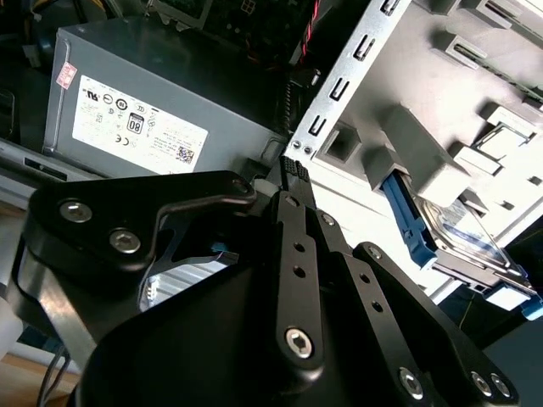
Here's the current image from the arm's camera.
Which is further into the scene, the blue rail @ (405,211) or the grey power supply @ (161,102)?
A: the grey power supply B: the blue rail
Answer: B
In terms of distance to the camera, which is greater: the disk @ (466,231) or the spot at (306,209)?
A: the spot at (306,209) B: the disk @ (466,231)
Answer: B
Which of the spot at (254,79) and the grey holder @ (399,128) is the camera farther from?
A: the grey holder @ (399,128) B: the spot at (254,79)
Answer: A
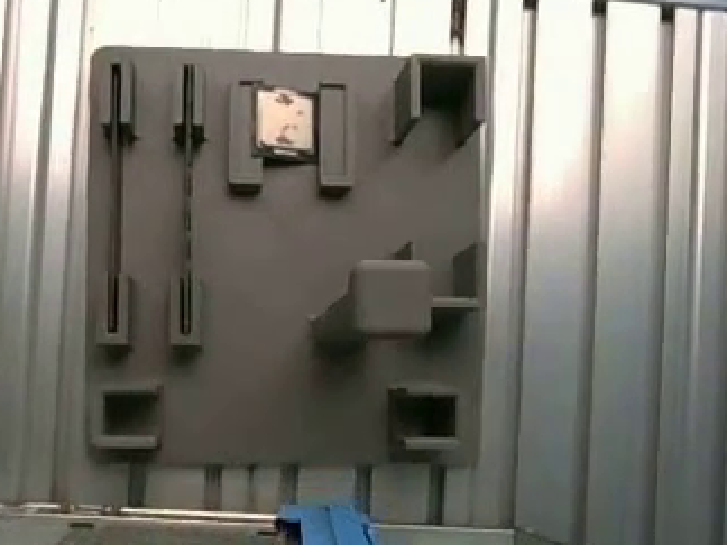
In terms of distance to the camera, which is greater: the spot at (387,66) or the spot at (384,321)?
A: the spot at (387,66) B: the spot at (384,321)
Answer: A
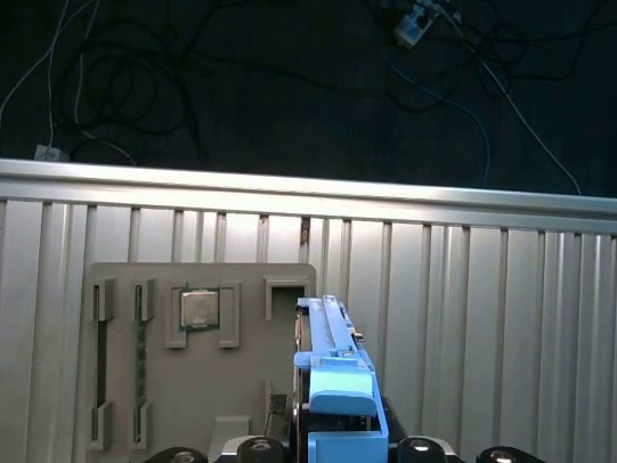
In terms of distance to the camera, which is greater: the spot at (45,344) or the spot at (96,25)?
A: the spot at (45,344) B: the spot at (96,25)
Answer: B
